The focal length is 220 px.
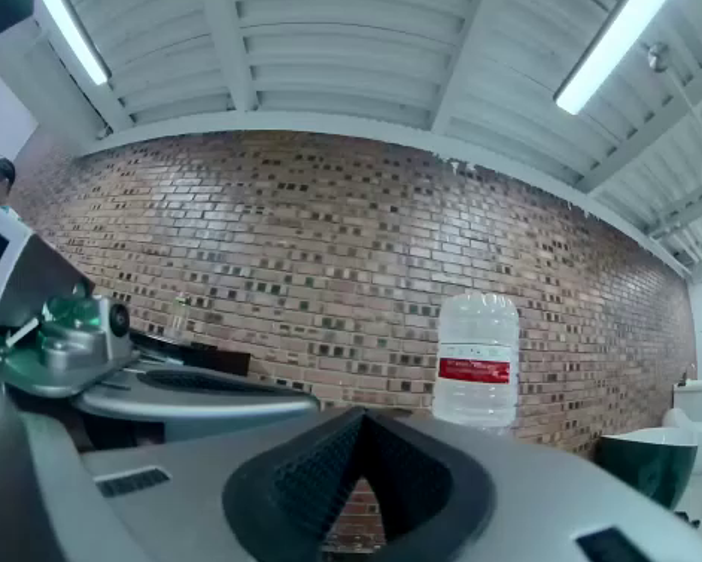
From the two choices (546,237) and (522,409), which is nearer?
(522,409)

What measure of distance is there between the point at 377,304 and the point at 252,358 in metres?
0.609

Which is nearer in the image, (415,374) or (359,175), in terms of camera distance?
(415,374)

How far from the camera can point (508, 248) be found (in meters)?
1.156

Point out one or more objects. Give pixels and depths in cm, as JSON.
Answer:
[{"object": "bottle", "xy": [477, 361], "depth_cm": 48.8}]

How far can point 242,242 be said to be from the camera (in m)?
1.084

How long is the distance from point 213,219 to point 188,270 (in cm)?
30.5

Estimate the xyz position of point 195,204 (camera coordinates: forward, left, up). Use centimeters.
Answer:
(115.1, 90.3, 45.0)

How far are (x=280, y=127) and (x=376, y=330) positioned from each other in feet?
4.825

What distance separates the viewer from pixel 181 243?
1072mm

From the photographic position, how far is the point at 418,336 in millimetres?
973

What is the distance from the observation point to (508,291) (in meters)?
1.067

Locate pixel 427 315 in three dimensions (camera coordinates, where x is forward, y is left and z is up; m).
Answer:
(1.005, -0.356, -0.159)

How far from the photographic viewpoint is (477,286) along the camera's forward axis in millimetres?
1064

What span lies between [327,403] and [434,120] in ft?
6.197

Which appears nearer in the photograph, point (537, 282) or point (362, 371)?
point (362, 371)

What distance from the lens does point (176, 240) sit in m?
1.076

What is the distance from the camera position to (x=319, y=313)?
3.238ft
